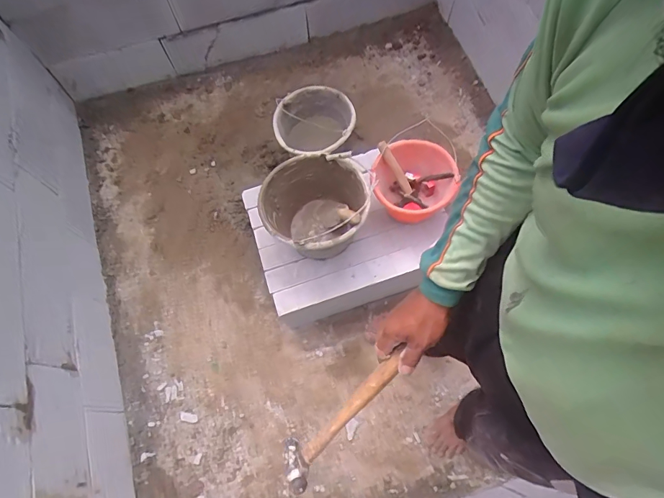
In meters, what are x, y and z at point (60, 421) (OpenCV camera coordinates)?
(-0.666, 0.423, 1.016)

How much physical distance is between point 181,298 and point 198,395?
1.086 feet

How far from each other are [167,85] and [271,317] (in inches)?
40.81

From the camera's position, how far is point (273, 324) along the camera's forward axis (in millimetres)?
1374

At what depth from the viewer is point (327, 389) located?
127.4cm

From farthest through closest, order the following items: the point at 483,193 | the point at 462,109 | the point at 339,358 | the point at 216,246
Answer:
the point at 462,109, the point at 216,246, the point at 339,358, the point at 483,193

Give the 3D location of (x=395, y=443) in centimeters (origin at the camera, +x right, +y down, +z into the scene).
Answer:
(18.4, 57.0, 121.2)

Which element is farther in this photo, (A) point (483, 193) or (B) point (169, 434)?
(B) point (169, 434)

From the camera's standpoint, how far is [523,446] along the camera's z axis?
521 millimetres

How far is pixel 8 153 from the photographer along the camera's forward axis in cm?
118.2

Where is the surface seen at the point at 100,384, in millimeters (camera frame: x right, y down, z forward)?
(-676, 397, 1211)

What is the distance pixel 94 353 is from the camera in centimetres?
122.9

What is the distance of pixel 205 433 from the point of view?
4.113 ft

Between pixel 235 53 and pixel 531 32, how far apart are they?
1.201 metres

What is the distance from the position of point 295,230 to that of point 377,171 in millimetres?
312

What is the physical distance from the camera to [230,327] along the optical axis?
1.384 m

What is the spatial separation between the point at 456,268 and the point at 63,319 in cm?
113.1

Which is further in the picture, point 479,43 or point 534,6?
point 479,43

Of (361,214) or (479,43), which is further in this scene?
(479,43)

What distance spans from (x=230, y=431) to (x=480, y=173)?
3.642 ft

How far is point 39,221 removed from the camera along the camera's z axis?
4.006 feet

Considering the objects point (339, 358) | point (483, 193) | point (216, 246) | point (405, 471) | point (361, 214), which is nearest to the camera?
point (483, 193)

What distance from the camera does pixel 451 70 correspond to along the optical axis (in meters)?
1.758
